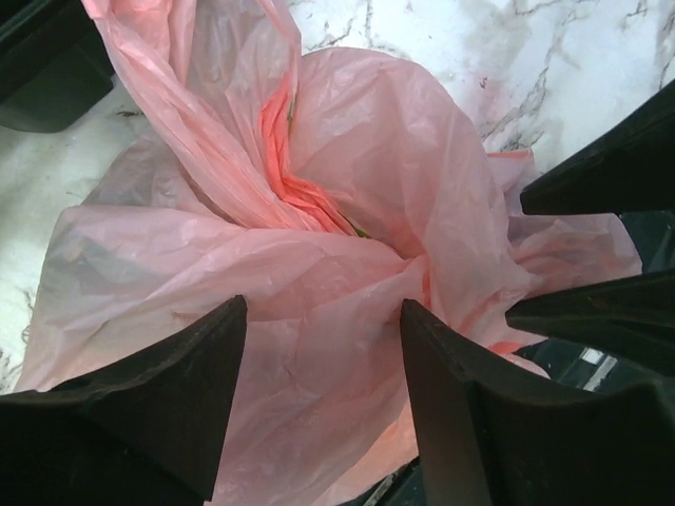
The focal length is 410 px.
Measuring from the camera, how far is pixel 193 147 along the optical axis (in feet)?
0.436

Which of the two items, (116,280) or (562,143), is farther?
(562,143)

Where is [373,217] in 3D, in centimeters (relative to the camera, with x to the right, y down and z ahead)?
(1.3, -1.5, 15.8)

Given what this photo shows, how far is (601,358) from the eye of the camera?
0.294 meters

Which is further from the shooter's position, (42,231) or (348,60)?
(42,231)

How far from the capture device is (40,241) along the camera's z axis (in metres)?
0.217

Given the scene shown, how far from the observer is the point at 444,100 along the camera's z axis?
141 millimetres

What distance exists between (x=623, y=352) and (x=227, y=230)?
132mm

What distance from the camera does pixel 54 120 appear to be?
198 millimetres

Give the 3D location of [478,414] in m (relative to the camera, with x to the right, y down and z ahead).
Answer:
(0.024, 0.028, 0.072)

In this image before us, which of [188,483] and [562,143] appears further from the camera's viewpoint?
[562,143]

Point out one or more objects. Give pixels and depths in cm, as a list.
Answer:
- bag (316,211): 15.6 cm

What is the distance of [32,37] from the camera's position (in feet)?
0.401

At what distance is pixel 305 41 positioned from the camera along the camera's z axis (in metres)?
0.237

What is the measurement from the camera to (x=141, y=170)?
0.158 metres

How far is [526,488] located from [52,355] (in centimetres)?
15.2

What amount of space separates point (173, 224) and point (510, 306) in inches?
4.63

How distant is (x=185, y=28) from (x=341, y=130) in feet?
0.195
